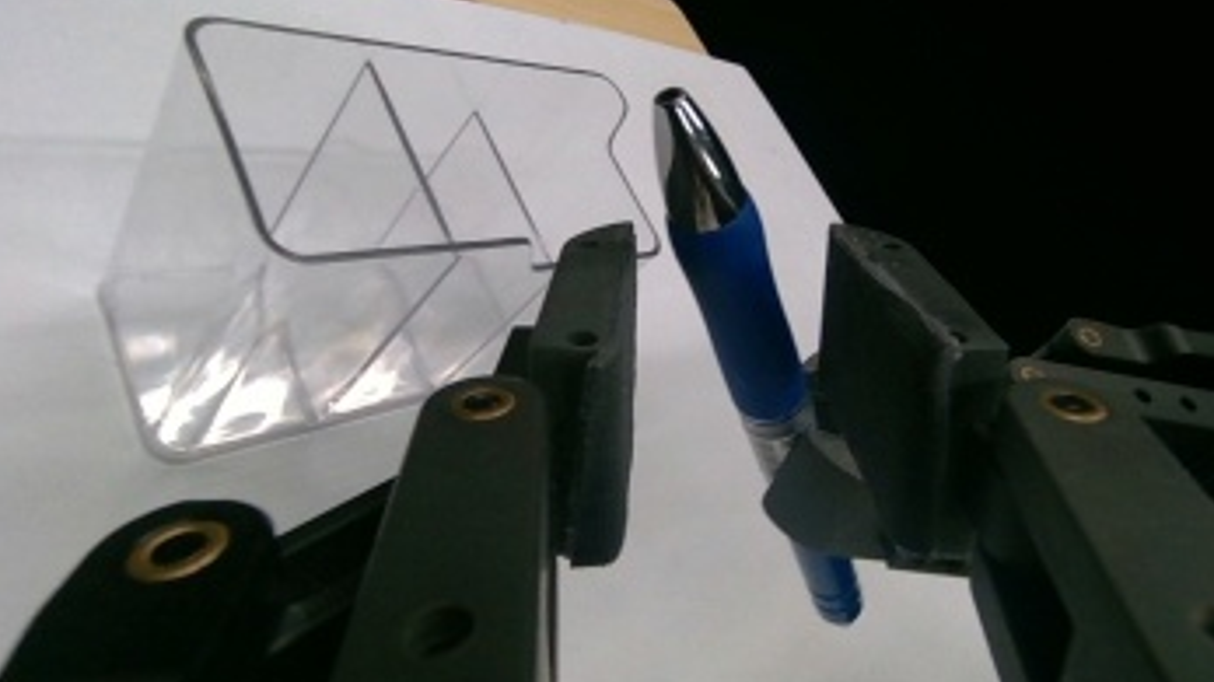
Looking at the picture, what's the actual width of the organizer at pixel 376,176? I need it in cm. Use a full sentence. The organizer at pixel 376,176 has a width of 14.5 centimeters.
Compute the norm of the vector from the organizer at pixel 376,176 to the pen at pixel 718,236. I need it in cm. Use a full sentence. The actual distance between the organizer at pixel 376,176 and the pen at pixel 718,236 is close to 17.4 centimeters.
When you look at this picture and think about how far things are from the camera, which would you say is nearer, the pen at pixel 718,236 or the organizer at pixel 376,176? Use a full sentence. The nearer to the camera, of the pen at pixel 718,236 and the organizer at pixel 376,176, is the pen.
